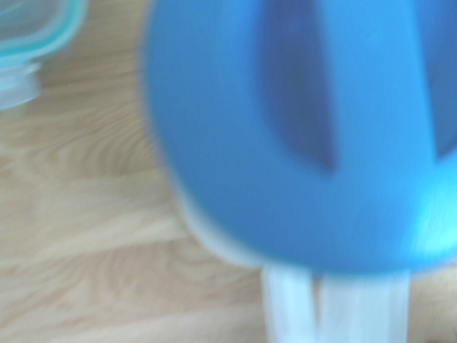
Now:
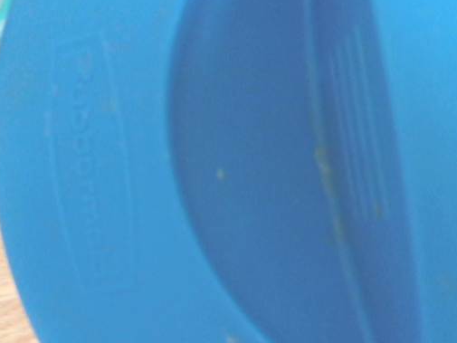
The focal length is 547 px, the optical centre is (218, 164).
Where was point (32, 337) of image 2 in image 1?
[65, 292]
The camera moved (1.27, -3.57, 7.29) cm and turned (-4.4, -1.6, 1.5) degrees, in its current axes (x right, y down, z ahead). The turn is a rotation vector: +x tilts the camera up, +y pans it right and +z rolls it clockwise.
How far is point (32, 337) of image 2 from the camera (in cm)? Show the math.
Match in image 1: (65, 292)
Lens distortion: small
With the camera's turn undone = (65, 292) rotated by (4.4, 1.6, -1.5) degrees = (86, 251)
Shift in y = 251 - 337 = -86 px
Pixels from centre = 251 - 164 = 87 px
Depth = (focal length × move down - pixels from centre × move ahead) / shift = (547 × (-3.57) - 87 × 7.29) / (-86) = (-1952.79 - 634.23) / (-86) = -2587.02 / (-86) = 30.1 cm
